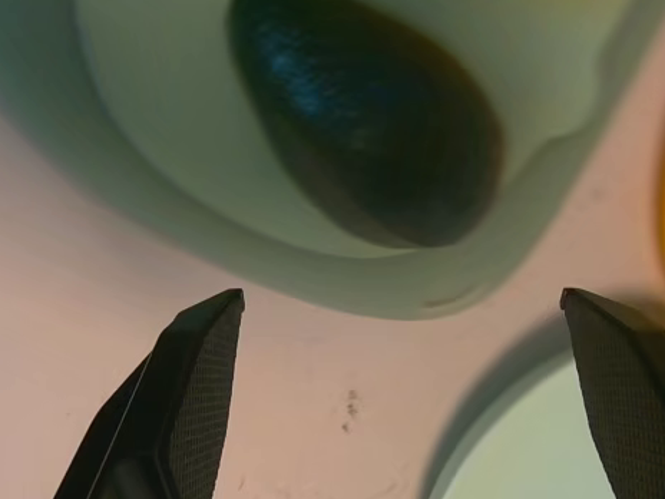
Please report the distance between the lens and point (208, 171). (Unit: cm) ~19.1 cm
Let me know the depth of the avocado at (364, 105). (Unit: cm) ~18.4 cm
Can you tell how far point (559, 55) is from the camera (cm)? ~21.4 cm
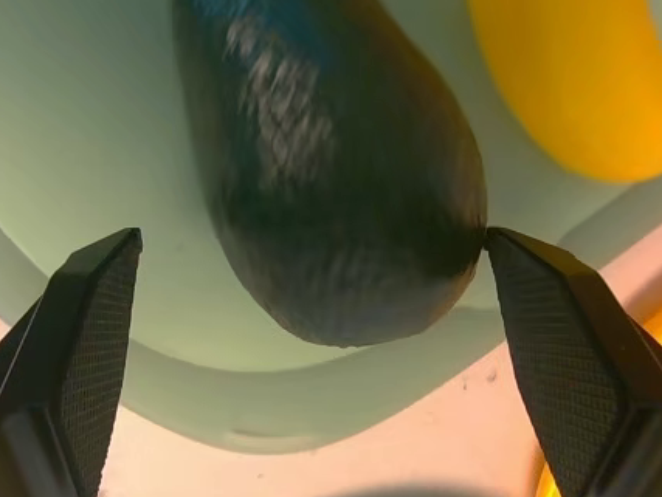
Please report the distance between the lens and the avocado at (326, 137). (Unit: cm) ~10.7 cm
Let me know the depth of point (597, 253). (Unit: cm) ~19.8 cm
Can you tell how far point (320, 395) is from the camera (cm)? ~19.4 cm
